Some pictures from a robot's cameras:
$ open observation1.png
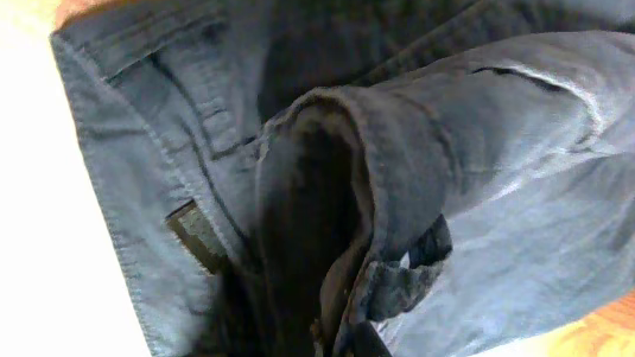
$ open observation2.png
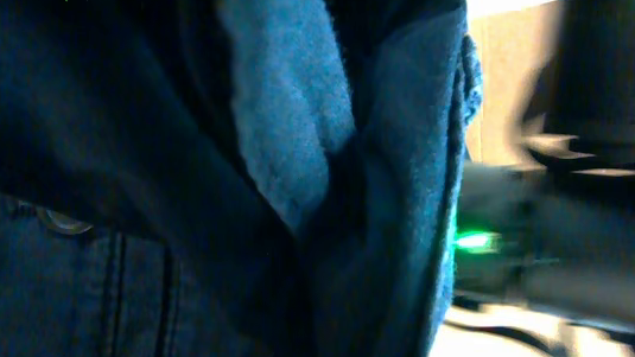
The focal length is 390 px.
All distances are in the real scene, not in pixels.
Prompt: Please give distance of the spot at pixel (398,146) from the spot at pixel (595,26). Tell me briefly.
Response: Around 0.085 metres.

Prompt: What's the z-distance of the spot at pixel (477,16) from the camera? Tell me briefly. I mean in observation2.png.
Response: Close to 0.723 metres.

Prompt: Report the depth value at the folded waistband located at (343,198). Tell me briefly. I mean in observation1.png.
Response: Looks like 0.151 metres.

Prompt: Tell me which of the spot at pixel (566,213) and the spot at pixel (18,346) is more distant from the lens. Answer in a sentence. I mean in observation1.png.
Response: The spot at pixel (566,213) is deeper.

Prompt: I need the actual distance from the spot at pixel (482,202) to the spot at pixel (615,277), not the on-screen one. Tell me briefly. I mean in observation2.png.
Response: Approximately 0.047 metres.

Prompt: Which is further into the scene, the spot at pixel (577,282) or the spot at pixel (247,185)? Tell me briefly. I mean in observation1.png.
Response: Farther: the spot at pixel (577,282)

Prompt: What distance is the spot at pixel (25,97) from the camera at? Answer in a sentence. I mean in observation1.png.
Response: The camera is 0.139 metres from the spot at pixel (25,97).

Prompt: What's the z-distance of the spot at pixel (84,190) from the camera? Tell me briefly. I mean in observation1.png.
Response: Around 0.157 metres.

